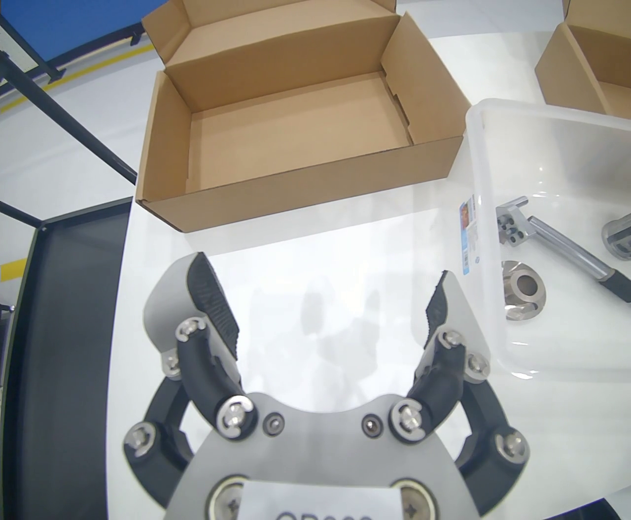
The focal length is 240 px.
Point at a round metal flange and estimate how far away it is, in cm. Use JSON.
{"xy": [524, 289], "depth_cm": 20.8}
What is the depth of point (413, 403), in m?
0.060
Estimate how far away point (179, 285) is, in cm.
8.8
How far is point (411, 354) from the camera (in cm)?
20.8
